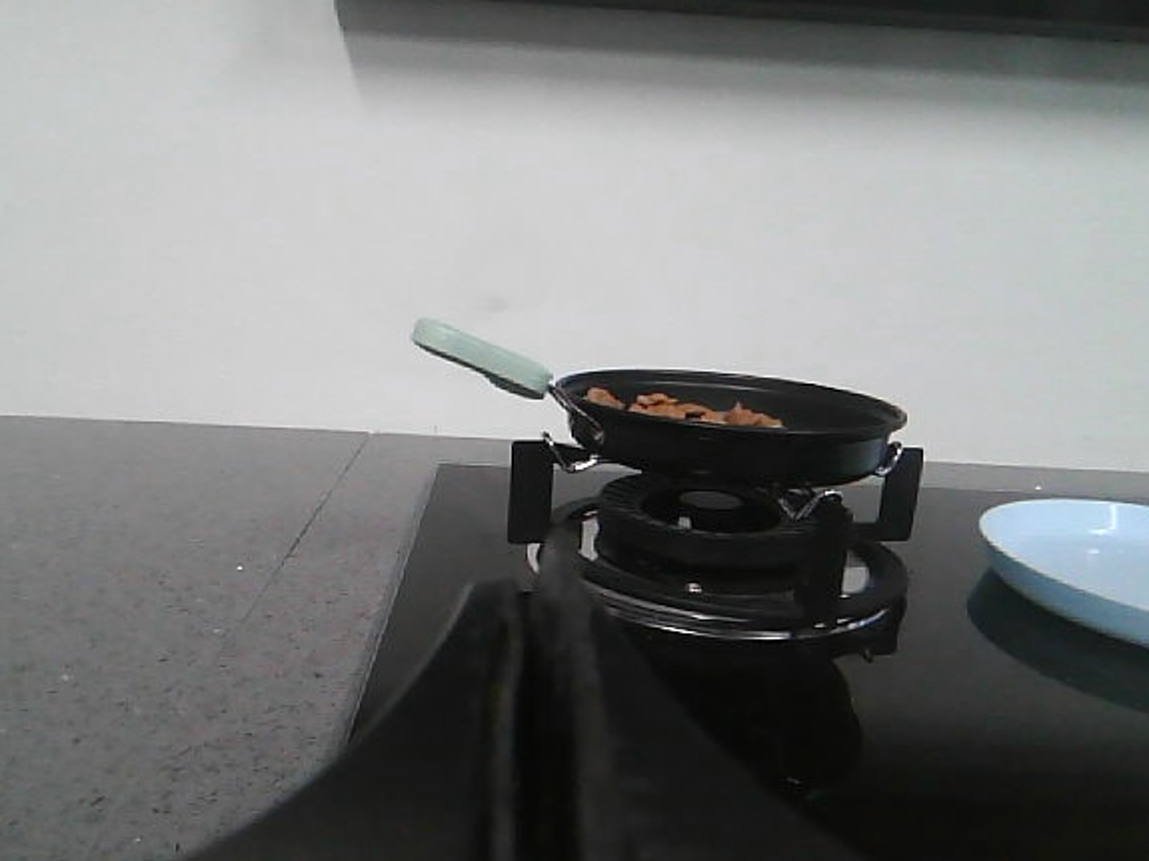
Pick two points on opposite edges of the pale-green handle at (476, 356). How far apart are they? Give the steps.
Real span ≈ 6.3 cm
Opposite edges: (415, 329), (550, 389)
Span in pixels = √((550 - 415)² + (389 - 329)²) = 148 px
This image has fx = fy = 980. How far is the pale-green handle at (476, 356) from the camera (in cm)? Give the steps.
Depth = focal length × real span / span in pixels = 980 × 6.3 / 148 = 41.7 cm
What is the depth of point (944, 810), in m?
0.301
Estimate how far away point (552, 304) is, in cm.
72.8
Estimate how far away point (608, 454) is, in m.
0.432
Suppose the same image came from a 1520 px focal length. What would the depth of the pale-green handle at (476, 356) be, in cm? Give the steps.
Depth = focal length × real span / span in pixels = 1520 × 6.3 / 148 = 64.7 cm
